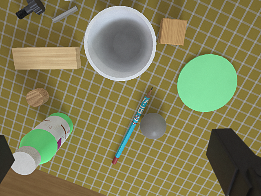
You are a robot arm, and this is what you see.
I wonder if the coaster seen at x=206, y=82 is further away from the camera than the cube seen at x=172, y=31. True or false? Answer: True.
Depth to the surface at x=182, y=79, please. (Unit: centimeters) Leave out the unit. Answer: 29
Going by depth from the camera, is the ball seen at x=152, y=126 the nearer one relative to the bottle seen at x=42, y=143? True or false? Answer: False.
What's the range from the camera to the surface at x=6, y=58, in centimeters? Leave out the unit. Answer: 30
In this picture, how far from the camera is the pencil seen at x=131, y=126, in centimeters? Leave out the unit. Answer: 31
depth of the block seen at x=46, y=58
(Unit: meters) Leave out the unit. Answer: 0.27
